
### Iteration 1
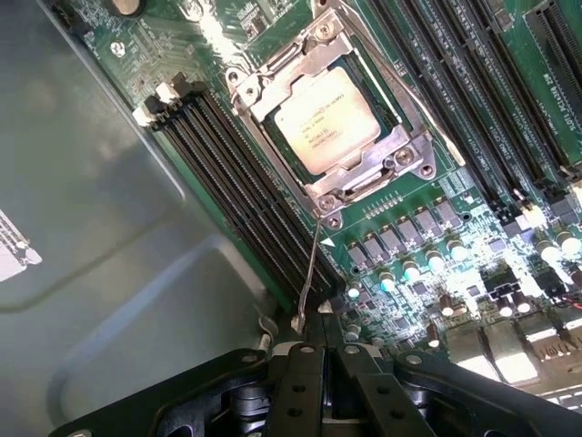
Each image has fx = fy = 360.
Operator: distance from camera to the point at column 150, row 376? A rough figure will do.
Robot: Roughly 0.15 m.
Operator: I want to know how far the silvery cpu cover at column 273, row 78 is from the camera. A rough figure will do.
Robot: Roughly 0.18 m.

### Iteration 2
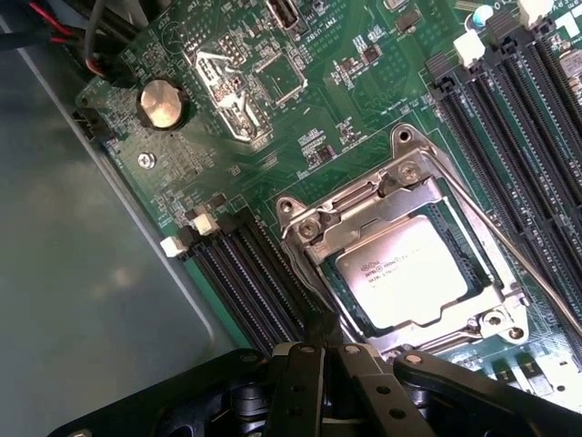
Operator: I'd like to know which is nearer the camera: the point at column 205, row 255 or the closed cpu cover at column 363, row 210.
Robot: The closed cpu cover at column 363, row 210.
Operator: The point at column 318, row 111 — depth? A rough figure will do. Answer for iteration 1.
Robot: Roughly 0.17 m.
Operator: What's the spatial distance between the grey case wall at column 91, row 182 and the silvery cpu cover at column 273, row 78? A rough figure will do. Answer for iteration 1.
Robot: Roughly 0.10 m.
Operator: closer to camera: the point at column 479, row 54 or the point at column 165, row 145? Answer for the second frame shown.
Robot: The point at column 479, row 54.
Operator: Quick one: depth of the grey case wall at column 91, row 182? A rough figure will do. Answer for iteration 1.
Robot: Roughly 0.16 m.
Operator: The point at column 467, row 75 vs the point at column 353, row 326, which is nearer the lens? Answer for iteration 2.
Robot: The point at column 467, row 75.
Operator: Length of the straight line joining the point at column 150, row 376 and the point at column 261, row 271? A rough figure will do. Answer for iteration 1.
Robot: Roughly 0.10 m.
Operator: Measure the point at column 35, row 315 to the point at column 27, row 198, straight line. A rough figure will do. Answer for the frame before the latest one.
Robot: Roughly 0.05 m.
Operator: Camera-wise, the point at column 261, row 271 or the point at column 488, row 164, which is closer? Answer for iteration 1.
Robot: The point at column 488, row 164.
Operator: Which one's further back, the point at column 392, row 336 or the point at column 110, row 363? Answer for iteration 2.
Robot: The point at column 392, row 336.
